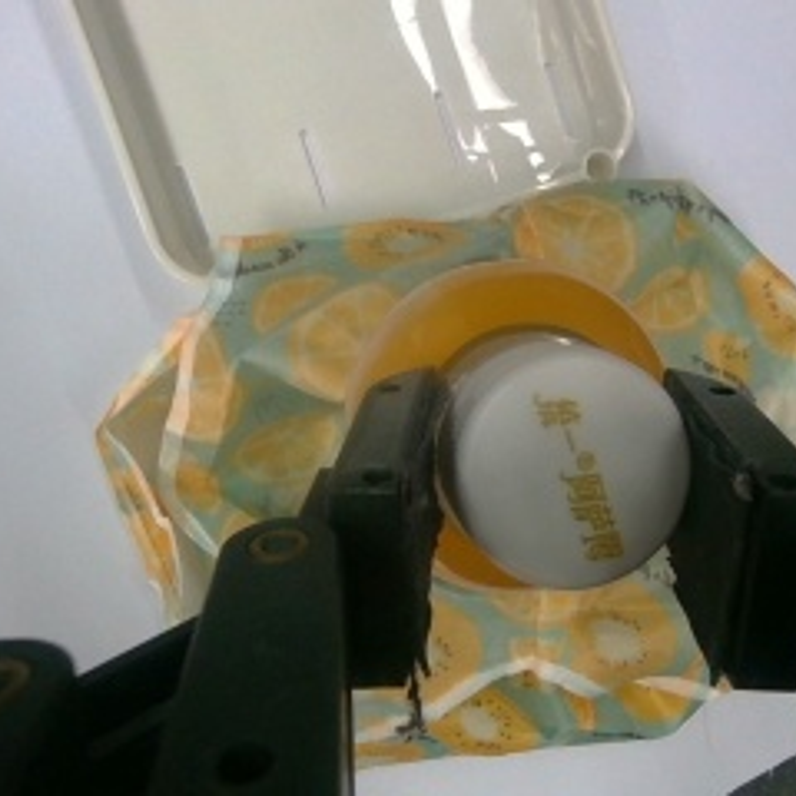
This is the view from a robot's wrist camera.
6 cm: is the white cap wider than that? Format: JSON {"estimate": false}
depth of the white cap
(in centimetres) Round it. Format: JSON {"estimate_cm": 9}
